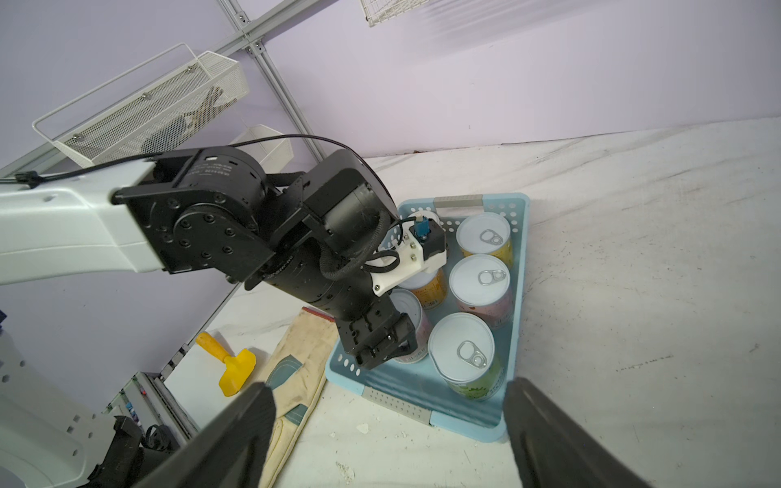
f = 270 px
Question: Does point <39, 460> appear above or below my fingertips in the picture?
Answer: below

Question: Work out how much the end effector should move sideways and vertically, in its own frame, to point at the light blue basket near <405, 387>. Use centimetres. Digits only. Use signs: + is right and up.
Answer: (2.4, -24.3)

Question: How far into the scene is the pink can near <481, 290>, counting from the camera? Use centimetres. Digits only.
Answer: 34.4

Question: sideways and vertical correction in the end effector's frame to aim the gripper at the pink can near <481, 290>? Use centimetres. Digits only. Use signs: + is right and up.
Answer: (11.7, -12.0)

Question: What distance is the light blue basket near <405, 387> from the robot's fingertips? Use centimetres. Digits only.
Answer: 30.5

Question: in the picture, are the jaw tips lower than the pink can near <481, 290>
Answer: yes

